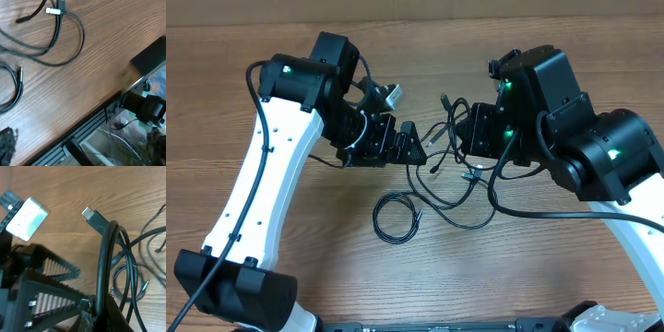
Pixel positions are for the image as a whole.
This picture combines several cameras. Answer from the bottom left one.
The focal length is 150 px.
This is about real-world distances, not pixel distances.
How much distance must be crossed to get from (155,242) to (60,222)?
14.96 inches

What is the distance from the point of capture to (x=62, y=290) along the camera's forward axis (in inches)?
5.92

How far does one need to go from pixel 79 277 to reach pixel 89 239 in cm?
14.3

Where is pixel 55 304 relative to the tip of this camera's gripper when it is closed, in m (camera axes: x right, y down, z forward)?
(-0.041, 0.024, 0.066)

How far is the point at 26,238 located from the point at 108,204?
14.47 inches

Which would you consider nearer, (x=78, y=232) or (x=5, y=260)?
(x=5, y=260)

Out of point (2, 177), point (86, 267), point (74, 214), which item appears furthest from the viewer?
point (2, 177)

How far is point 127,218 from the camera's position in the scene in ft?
1.42

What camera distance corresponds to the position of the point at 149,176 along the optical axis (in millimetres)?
395

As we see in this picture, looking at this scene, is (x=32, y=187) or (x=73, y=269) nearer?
(x=73, y=269)

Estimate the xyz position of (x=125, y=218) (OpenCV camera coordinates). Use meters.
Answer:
(0.128, -0.092, 0.436)

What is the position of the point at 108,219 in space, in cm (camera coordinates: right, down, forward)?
(8.3, -9.6, 47.4)

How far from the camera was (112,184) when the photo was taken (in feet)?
1.55

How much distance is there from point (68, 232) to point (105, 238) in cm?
50.9

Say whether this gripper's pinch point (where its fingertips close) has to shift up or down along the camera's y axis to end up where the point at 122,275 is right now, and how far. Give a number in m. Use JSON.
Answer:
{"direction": "down", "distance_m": 0.044}

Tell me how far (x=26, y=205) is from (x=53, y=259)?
0.340 feet

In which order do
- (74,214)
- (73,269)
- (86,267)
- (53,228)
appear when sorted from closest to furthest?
1. (73,269)
2. (86,267)
3. (74,214)
4. (53,228)

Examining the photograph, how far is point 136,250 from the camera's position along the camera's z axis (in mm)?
411

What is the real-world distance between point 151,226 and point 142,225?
0.086 feet

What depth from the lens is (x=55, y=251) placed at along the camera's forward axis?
2.063ft

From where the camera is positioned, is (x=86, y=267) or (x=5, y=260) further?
(x=86, y=267)

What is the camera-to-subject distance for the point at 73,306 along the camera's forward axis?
163 mm

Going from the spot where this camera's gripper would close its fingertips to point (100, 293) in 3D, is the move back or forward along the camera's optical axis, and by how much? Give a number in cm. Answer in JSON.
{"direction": "back", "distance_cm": 2.0}

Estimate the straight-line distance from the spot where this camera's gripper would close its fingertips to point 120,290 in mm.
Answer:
368

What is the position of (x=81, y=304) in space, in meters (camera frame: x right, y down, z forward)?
(-0.001, 0.058, 0.161)

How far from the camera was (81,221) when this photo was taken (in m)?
0.55
